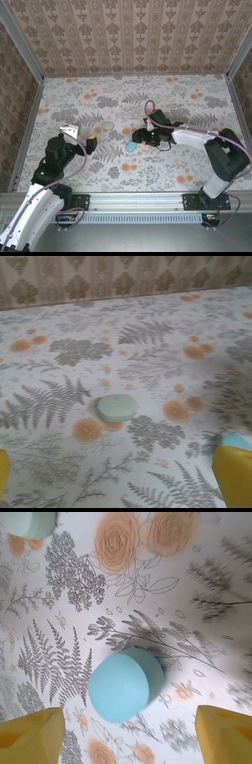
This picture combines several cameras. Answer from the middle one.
- fingertips → the pale green rounded plastic pebble seen at 116,407: 8 inches
